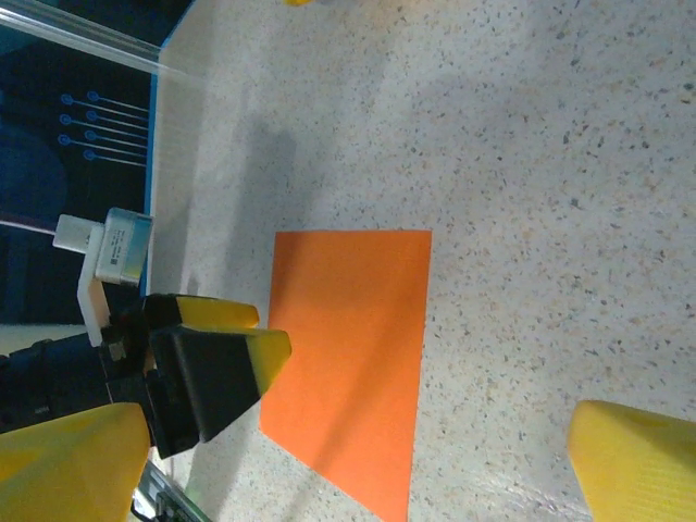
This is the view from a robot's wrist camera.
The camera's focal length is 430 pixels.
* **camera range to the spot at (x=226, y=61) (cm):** 53
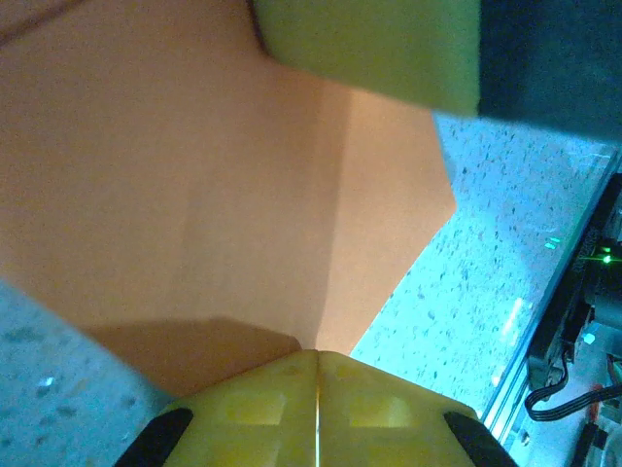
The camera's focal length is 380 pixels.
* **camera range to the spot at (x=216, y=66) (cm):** 6
